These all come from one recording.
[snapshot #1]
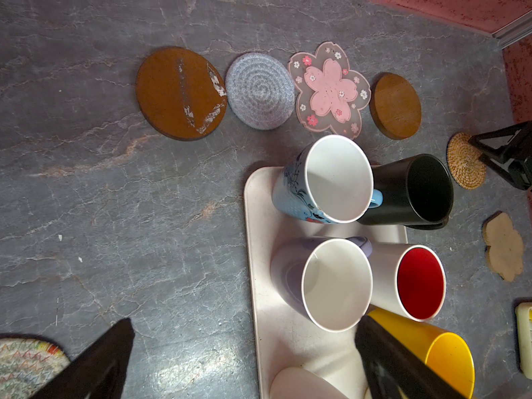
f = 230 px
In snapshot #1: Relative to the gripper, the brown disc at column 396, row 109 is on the right.
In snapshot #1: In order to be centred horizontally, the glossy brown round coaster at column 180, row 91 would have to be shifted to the right.
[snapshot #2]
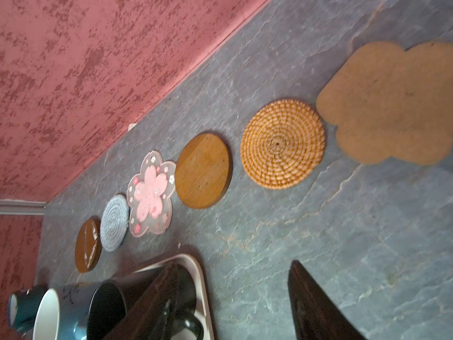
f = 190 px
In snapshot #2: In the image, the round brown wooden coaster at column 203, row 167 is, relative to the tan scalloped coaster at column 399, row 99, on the left.
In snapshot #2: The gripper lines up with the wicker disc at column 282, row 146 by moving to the right.
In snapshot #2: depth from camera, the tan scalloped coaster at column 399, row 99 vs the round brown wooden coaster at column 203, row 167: closer
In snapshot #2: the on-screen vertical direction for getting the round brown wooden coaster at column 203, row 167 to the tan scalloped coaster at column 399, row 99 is up
